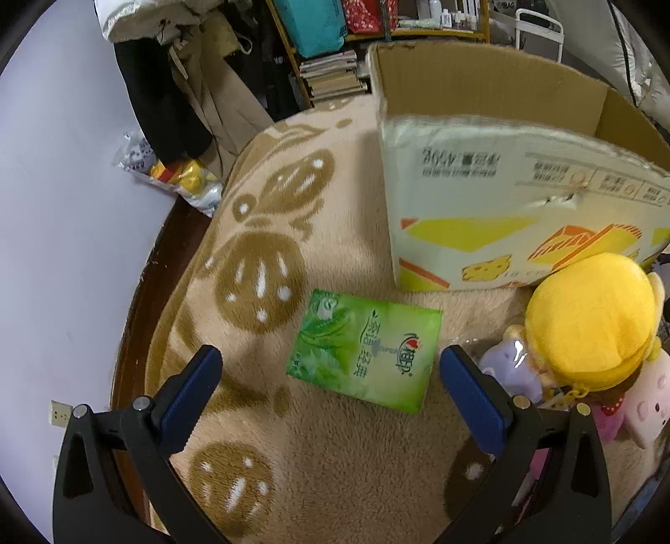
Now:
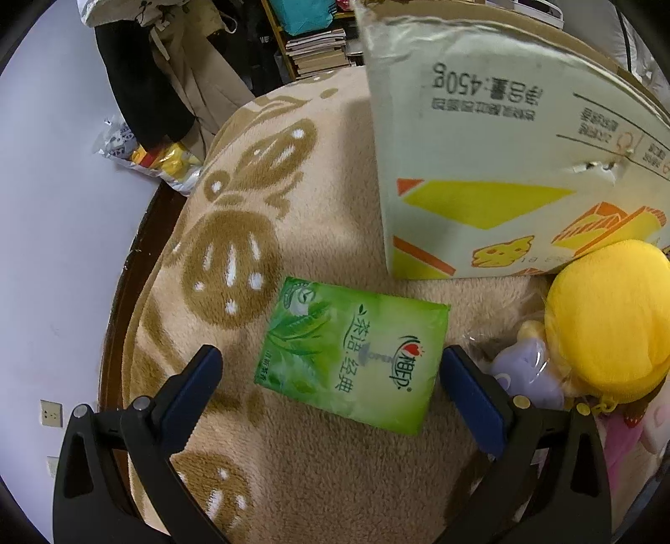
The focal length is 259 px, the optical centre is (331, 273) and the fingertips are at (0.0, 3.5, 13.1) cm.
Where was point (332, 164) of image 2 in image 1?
[349, 192]
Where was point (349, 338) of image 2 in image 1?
[365, 335]
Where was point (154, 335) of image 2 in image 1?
[187, 339]
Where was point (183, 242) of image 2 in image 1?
[215, 258]
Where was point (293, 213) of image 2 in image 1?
[316, 235]
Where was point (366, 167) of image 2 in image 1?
[378, 197]
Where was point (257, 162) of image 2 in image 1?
[282, 189]
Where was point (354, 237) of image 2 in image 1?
[368, 257]
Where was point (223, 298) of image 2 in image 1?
[254, 308]
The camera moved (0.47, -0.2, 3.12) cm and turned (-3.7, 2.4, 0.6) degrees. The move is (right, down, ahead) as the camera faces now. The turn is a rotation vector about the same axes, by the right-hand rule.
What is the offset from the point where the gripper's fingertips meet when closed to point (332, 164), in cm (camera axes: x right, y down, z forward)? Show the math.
In image 1: (349, 192)
Lens distortion: small
With the camera's turn undone = (349, 192) rotated by (3.7, -2.4, -0.6) degrees = (337, 173)
Parallax in y = 173 - 164 = 9 px, too small to triangulate
Estimated depth ~ 18.7 cm
Right of the camera ~ 0.1 cm
Down from the camera ~ -8.4 cm
From the fingertips = (right, down, depth) - fingertips = (0.1, -8.4, 18.7) - (0.0, 3.5, 13.1) = (0.1, -11.9, 5.6) cm
If I closed now, would that point be between the fingertips? no
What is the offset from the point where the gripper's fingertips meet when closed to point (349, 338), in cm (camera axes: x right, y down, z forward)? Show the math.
In image 1: (365, 335)
Lens distortion: small
With the camera's turn undone = (365, 335) rotated by (3.7, -2.4, -0.6) degrees = (354, 317)
Parallax in y = 317 - 338 = -21 px
Pixels from centre = 317 - 273 = 44 px
Depth = (focal length * move down - pixels from centre * move ahead) / parallax = (259 * (-0.2) - 44 * 3.12) / (-21) = (-51.8 - 137.28) / (-21) = -189.08 / (-21) = 9.0 cm
Right of the camera = (x - centre x) * depth / focal length = (349 - 331) * 9.0 / 259 = 0.6 cm
Down from the camera = (y - centre y) * depth / focal length = (338 - 273) * 9.0 / 259 = 2.3 cm
From the fingertips = (right, down, depth) - fingertips = (0.6, 2.3, 9.0) - (0.0, 3.5, 13.1) = (0.6, -1.2, -4.1) cm
If I closed now, would that point be between the fingertips? no
